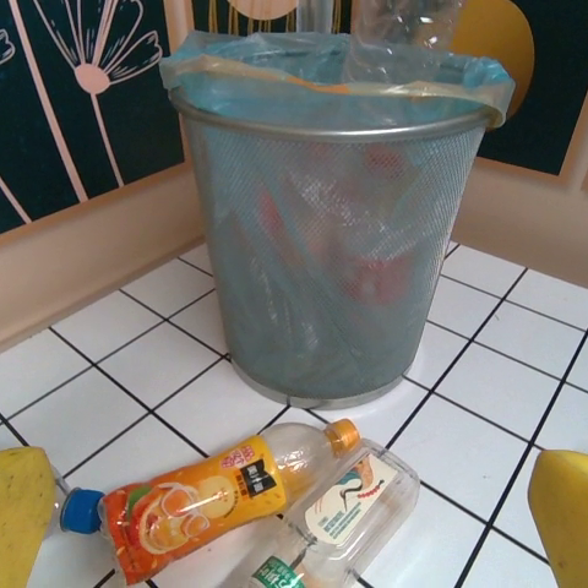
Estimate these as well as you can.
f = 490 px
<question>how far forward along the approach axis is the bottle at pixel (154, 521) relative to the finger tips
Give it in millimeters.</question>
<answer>157 millimeters</answer>
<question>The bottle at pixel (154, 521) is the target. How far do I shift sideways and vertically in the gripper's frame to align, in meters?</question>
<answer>left 0.091 meters and down 0.211 meters</answer>
